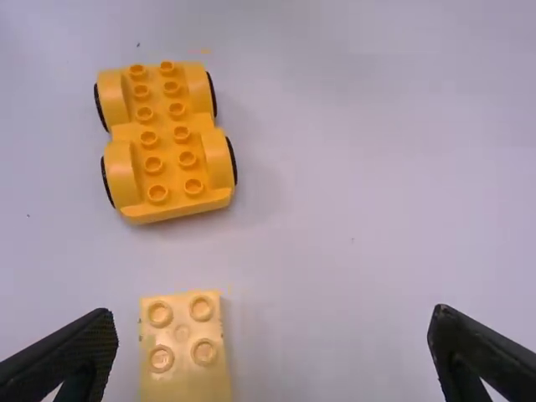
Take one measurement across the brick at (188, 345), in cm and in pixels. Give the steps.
Actual size ≈ 3.2 cm
Edges: (139, 347), (224, 345)
Size in pixels = sqrt((224 - 139)^2 + (347 - 345)^2) = 85 px
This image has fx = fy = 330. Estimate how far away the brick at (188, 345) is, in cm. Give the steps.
Depth = focal length * actual size / size in pixels = 330 * 3.2 / 85 = 12.4 cm
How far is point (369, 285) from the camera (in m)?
0.167
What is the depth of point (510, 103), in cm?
24.6
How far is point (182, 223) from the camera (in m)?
0.169
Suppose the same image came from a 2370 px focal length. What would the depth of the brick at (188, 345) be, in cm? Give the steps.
Depth = focal length * actual size / size in pixels = 2370 * 3.2 / 85 = 89.2 cm
